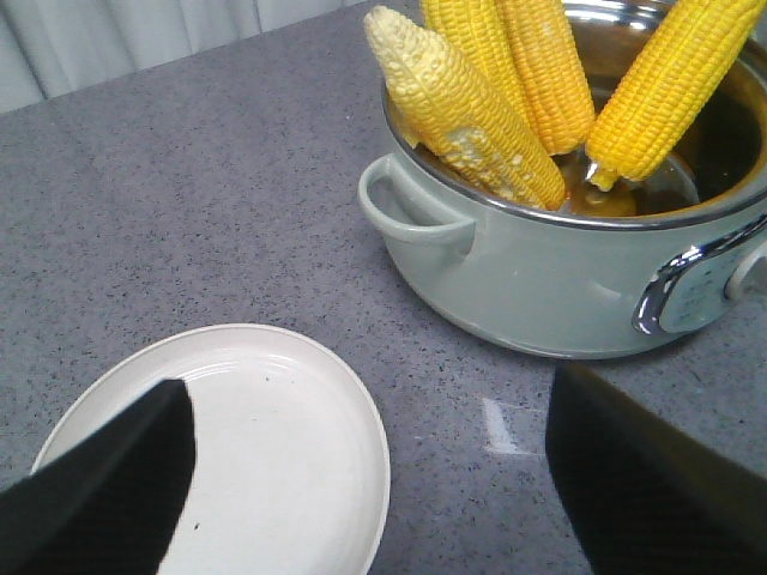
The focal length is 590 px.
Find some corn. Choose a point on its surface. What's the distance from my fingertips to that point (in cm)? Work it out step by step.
Where the fingertips would meet: pixel (371, 408), depth ≈ 12.0 cm
Corn: pixel (680, 66), depth ≈ 35.6 cm
Forward = object depth - fingertip depth = 35.6 - 12.0 = 23.6 cm
Right of the fingertips ≈ 18.4 cm
Down from the fingertips ≈ -14.6 cm
Straight-line distance = sqrt(forward^2 + right^2 + down^2) = sqrt(23.6^2 + 18.4^2 + (-14.6)^2) = 33.3 cm
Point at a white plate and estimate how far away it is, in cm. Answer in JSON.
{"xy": [289, 497], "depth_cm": 33.3}
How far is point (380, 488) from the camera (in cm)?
31.6
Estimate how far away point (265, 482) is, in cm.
34.0
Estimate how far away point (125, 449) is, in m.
0.09
